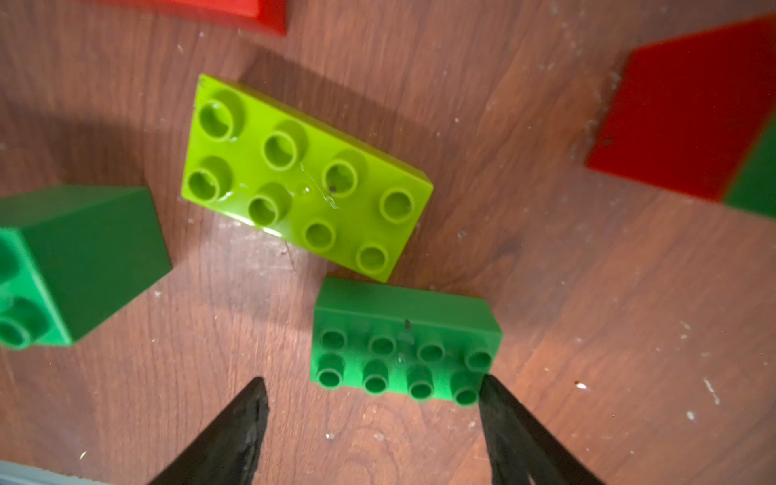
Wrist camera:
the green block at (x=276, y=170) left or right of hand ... left
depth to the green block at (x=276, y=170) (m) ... 0.07
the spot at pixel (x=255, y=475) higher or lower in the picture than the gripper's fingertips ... lower
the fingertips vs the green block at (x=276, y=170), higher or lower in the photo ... lower
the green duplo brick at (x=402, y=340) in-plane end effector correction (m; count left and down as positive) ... [-0.01, -0.02]
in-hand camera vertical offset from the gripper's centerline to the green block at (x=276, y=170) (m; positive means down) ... -0.07
